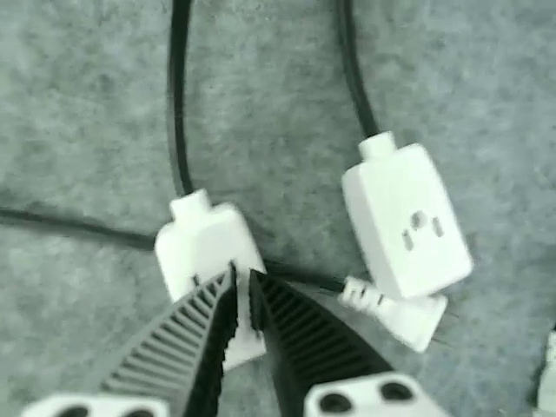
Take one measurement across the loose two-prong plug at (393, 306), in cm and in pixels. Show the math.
Physical size ~ 3.8 cm
Edges: (346, 284), (436, 326)
Size in the image = sqrt((436 - 346)**2 + (326 - 284)**2) = 99 px
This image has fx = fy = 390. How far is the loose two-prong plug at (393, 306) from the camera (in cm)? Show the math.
Depth = focal length * physical size / size in the image = 390 * 3.8 / 99 = 15.0 cm
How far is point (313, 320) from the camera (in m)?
0.093
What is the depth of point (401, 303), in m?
0.148
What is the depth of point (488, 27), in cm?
15.5
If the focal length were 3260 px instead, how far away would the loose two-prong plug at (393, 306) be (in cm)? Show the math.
Depth = focal length * physical size / size in the image = 3260 * 3.8 / 99 = 125.1 cm
